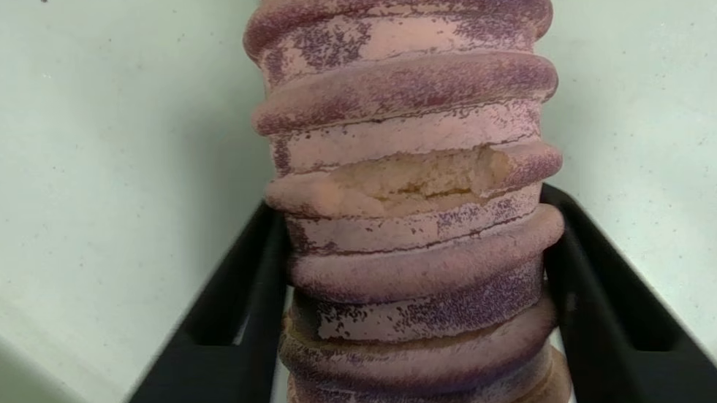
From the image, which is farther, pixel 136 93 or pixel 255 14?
pixel 136 93

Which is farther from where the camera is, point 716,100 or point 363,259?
point 716,100

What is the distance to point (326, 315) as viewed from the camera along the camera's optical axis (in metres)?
0.093

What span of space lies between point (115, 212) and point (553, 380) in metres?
0.115

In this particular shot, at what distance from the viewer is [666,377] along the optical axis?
0.070m

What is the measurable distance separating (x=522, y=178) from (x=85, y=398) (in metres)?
0.133

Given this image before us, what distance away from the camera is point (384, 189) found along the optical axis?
8.6cm

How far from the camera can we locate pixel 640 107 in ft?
0.418

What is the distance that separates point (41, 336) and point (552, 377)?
133mm

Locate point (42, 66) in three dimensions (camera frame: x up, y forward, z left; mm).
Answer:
(33, 120, 78)

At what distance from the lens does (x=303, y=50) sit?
88 mm

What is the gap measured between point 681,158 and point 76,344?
0.177m

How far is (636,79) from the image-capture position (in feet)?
0.414

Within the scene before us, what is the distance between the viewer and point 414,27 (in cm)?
8.3

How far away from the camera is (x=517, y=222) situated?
0.089 metres

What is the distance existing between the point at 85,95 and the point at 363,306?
0.090 metres

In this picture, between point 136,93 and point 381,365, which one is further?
point 136,93

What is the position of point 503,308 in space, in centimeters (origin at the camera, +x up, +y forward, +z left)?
(-2.1, 8.9, -2.8)

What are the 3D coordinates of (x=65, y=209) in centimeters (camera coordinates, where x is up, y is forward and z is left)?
(-0.2, 12.6, 7.7)

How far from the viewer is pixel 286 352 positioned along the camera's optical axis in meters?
0.099

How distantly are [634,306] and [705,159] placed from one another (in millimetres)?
72
